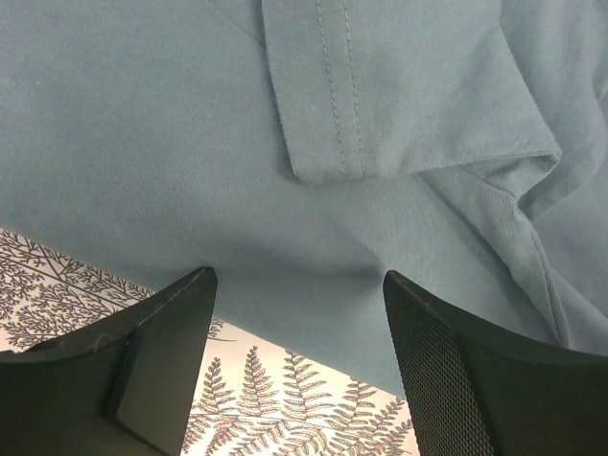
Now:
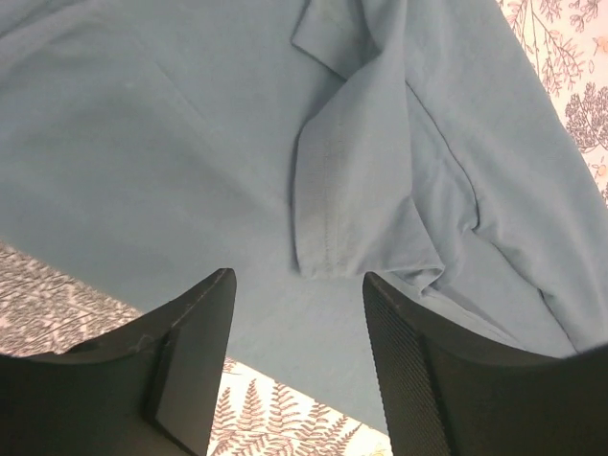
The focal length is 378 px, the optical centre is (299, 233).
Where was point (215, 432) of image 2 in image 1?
[209, 418]
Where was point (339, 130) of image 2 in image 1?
out of view
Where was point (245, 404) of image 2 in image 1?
[247, 382]
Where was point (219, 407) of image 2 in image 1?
[208, 386]
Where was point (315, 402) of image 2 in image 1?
[351, 381]
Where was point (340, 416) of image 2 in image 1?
[392, 399]
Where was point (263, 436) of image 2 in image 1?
[279, 423]
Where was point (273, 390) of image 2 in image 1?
[286, 363]
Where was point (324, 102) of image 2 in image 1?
out of view
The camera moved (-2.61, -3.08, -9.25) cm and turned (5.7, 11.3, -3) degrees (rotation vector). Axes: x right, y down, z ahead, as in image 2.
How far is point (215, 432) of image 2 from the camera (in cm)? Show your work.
In image 1: (209, 418)
Lens distortion: small
With the camera's turn undone = (209, 418) rotated by (-5.7, -11.3, 3) degrees = (105, 476)
Parallax in x = 105 − 215 = -110 px
Pixels from centre = 105 − 299 = -194 px
Depth = (focal length × move right − pixels from centre × move ahead) ÷ parallax = (378 × (-2.61) − (-194) × (-9.25)) ÷ (-110) = (-986.58 − 1794.5) ÷ (-110) = -2781.08 ÷ (-110) = 25.3 cm
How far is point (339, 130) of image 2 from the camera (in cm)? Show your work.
In image 1: out of view, so can't triangulate
Estimated depth ≈ 21.6 cm
